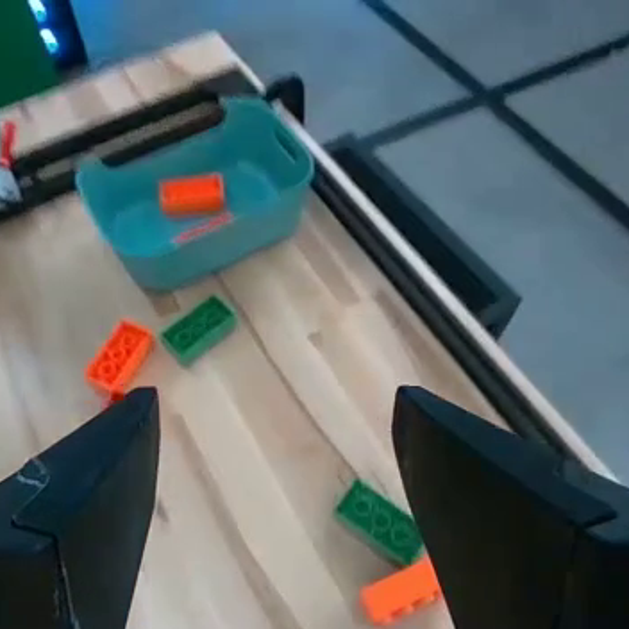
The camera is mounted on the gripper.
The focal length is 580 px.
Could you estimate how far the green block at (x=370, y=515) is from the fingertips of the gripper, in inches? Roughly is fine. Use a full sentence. Distance from the claw tips to the green block at (x=370, y=515) is estimated at 14 inches.
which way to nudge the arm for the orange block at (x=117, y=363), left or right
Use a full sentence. The orange block at (x=117, y=363) is positioned to the gripper's left.
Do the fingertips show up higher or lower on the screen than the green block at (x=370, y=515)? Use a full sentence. In the image, the fingertips appear higher than the green block at (x=370, y=515).
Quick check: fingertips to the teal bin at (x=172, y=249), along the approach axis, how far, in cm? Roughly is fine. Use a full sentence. Projected onto the approach axis, the distance from the fingertips to the teal bin at (x=172, y=249) comes to 39 centimeters.
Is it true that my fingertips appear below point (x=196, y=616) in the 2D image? No.
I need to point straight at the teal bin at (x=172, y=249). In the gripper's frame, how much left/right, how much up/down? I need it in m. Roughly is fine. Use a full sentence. To line the gripper up with the teal bin at (x=172, y=249) in its own frame, it should move 0.07 meters left and 0.07 meters down.
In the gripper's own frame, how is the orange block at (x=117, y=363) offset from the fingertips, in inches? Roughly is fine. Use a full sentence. In the gripper's own frame, the offset from the fingertips to the orange block at (x=117, y=363) is 5 inches left, 6 inches down and 14 inches forward.
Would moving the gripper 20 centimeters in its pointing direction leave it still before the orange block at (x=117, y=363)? Yes.
